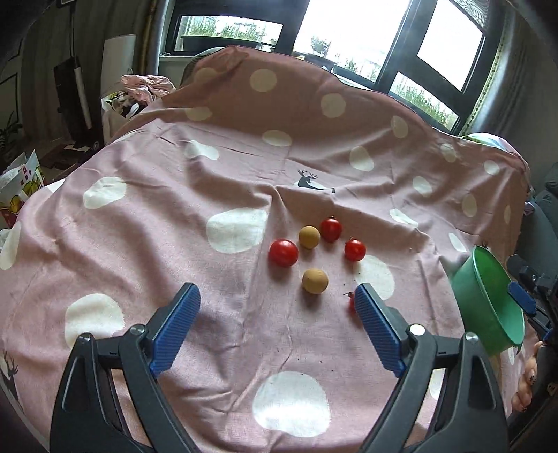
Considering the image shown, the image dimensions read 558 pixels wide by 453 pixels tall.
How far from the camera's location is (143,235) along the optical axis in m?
0.187

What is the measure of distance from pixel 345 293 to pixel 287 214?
120mm

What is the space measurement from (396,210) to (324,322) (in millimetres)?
300

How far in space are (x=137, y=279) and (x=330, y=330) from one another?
18.9cm

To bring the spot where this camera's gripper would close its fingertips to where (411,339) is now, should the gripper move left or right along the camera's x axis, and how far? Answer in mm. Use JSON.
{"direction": "right", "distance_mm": 50}

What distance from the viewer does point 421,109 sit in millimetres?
1007

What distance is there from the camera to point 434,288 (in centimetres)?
23.5

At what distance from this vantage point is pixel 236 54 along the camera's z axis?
40.5 cm

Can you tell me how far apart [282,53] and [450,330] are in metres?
1.227

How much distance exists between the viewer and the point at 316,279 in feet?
0.668

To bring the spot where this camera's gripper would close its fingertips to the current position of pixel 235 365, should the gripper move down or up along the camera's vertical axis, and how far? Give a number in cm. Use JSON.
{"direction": "down", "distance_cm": 5.8}

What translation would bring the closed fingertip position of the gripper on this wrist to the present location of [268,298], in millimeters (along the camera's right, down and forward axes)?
(-10, 31, 62)

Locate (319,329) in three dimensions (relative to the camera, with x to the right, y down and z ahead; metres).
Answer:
(0.038, 0.096, 0.185)

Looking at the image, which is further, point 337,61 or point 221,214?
point 337,61

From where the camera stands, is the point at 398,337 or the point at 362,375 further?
the point at 362,375

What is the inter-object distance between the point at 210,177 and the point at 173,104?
311 millimetres

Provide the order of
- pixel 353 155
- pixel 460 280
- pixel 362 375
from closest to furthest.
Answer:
1. pixel 362 375
2. pixel 460 280
3. pixel 353 155

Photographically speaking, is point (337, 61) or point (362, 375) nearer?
point (362, 375)

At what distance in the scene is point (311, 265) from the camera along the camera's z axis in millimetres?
240

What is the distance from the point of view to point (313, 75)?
433mm

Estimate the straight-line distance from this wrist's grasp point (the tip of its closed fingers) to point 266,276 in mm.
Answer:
77

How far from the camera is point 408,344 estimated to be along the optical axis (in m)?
0.061

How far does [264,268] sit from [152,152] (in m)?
0.269

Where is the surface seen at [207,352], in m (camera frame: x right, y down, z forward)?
(-0.050, 0.087, 0.125)

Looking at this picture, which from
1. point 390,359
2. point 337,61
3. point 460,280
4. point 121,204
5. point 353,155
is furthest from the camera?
point 337,61

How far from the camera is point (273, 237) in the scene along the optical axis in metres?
0.243

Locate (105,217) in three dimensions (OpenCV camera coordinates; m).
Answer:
(-0.202, -0.012, 0.186)
